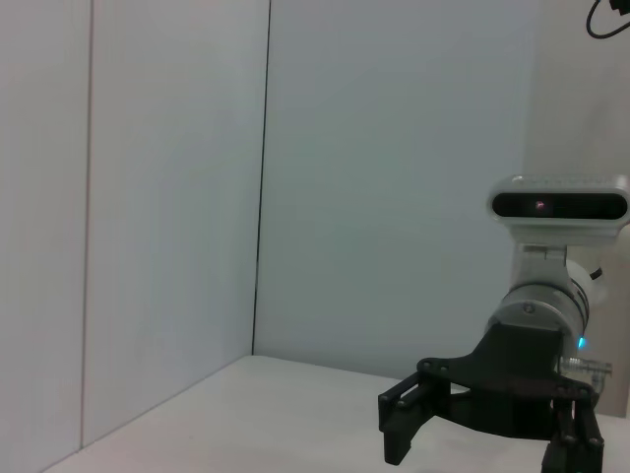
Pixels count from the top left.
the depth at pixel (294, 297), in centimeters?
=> 94.8
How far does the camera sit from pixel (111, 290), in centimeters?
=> 61.6
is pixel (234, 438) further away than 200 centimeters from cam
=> nope
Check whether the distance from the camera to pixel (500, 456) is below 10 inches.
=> nope
